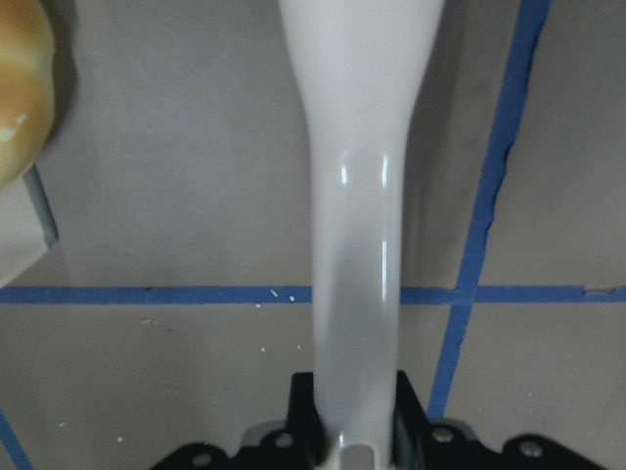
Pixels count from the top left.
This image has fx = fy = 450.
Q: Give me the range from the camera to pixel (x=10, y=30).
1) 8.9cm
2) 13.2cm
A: 2
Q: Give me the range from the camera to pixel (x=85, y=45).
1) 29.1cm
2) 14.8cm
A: 2
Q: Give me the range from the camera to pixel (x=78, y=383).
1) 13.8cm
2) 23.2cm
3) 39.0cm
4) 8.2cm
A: 2
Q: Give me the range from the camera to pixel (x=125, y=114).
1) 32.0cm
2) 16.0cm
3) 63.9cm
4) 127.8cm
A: 2
